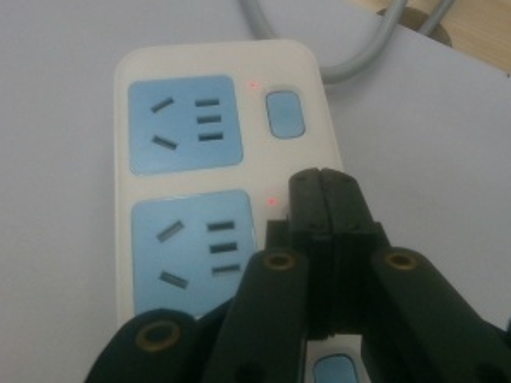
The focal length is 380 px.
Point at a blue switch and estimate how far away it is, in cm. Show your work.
Pixel: (282, 100)
Opposite edges: (270, 117), (300, 112)
Size in the image = sqrt((300 - 270)**2 + (117 - 112)**2) = 30 px
Real size ~ 1.1 cm
Distance from the camera = focal length * real size / size in the image = 380 * 1.1 / 30 = 13.9 cm
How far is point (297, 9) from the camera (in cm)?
18.2
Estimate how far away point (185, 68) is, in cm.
12.9
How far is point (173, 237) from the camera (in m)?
0.107
